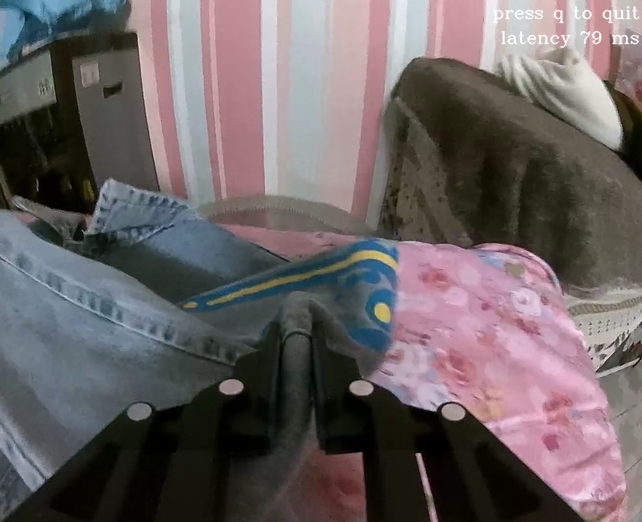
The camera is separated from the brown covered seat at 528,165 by 257 mm.
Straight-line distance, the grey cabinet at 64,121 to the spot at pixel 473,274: 668 mm.
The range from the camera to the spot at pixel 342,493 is 131 mm.
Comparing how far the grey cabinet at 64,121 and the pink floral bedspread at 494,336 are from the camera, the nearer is the pink floral bedspread.
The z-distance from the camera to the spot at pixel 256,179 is 774 mm.
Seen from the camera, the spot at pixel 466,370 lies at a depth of 196 mm.
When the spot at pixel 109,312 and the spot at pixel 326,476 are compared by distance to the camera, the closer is the spot at pixel 109,312.
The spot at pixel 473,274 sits 276 mm from the camera.
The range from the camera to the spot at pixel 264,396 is 74 mm.
